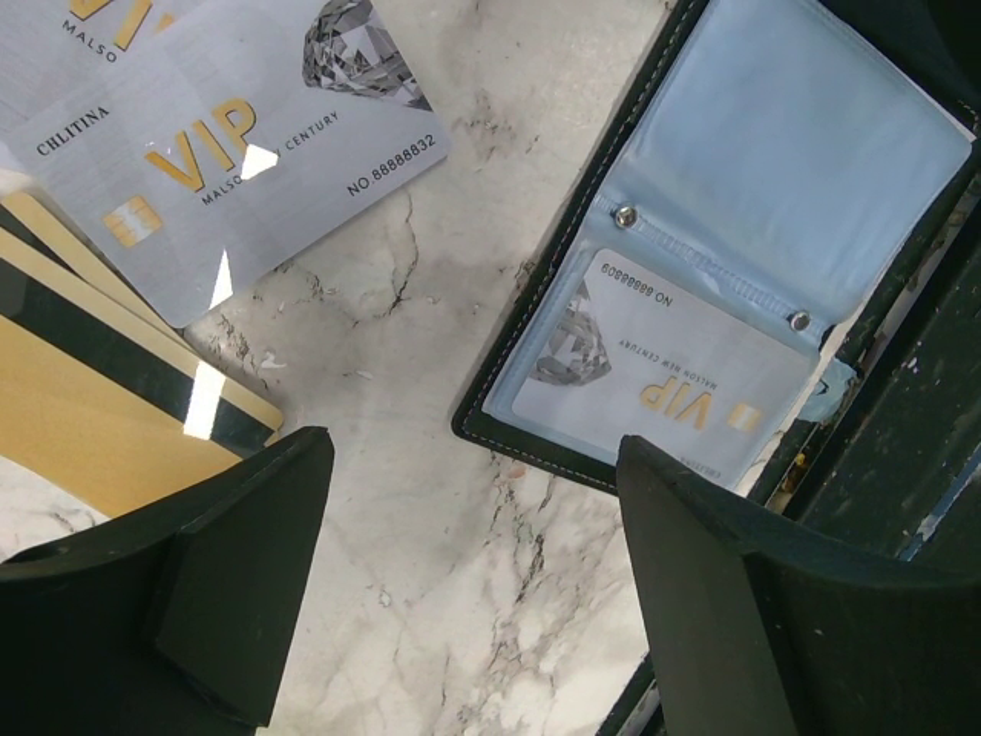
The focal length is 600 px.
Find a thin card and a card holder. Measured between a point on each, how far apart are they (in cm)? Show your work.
Thin card: at (641, 359), depth ~ 18.2 cm
Card holder: at (771, 161), depth ~ 16.5 cm
Gap in the image plane ~ 6.3 cm
Depth gap = 18.2 - 16.5 = 1.7 cm
Distance = sqrt(gap in the image plane**2 + depth gap**2) = sqrt(6.3**2 + 1.7**2) = 6.5 cm
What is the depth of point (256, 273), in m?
0.154
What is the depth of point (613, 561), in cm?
22.3
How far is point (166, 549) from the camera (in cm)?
7.7
